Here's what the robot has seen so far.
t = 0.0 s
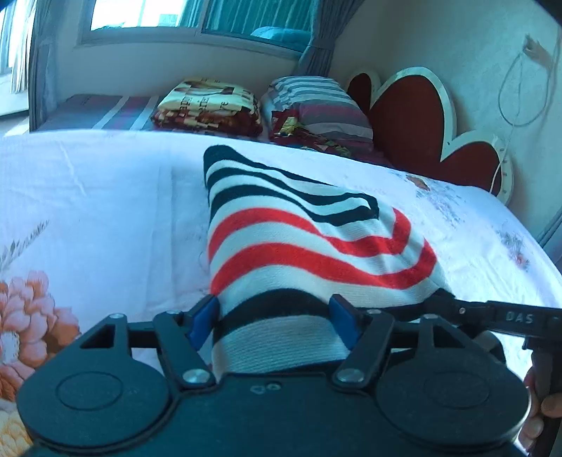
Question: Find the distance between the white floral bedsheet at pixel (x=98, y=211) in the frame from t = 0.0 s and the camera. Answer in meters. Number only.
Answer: 0.223

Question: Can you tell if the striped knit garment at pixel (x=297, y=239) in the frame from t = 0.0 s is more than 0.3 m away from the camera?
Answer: no

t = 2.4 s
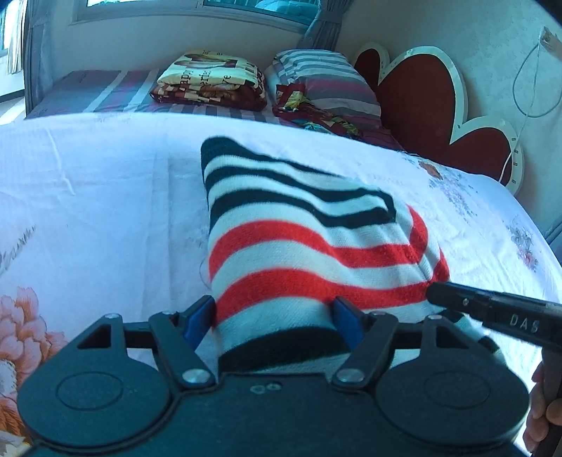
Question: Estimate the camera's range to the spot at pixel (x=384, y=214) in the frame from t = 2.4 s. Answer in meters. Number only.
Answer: 0.231

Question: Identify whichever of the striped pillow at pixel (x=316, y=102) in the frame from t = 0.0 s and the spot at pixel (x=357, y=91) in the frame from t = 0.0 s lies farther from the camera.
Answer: spot at pixel (x=357, y=91) in the frame from t = 0.0 s

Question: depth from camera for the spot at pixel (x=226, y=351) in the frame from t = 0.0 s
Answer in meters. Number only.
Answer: 0.120

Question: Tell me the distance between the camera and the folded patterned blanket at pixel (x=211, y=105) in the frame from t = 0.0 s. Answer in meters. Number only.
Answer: 1.036

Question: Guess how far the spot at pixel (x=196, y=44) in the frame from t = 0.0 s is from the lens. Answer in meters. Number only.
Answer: 1.301

